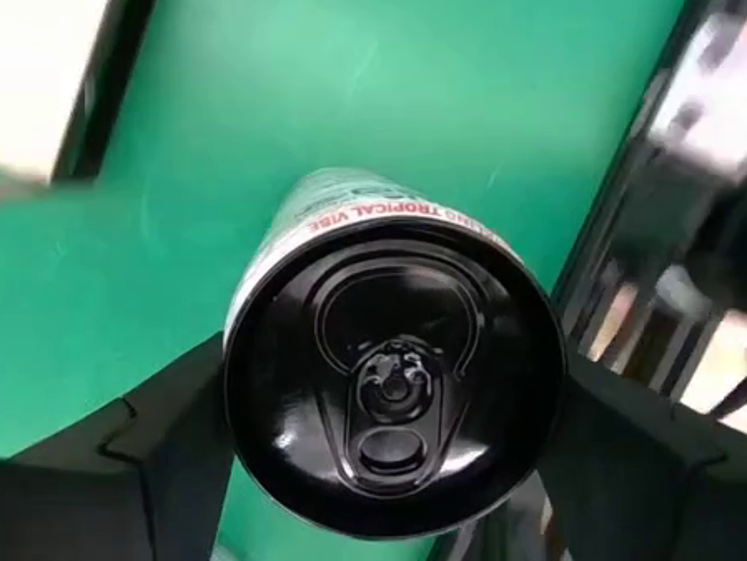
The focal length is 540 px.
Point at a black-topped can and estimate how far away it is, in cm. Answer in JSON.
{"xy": [396, 347], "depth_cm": 9.1}
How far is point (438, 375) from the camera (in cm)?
9.2
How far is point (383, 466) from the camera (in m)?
0.09
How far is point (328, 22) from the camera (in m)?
0.24
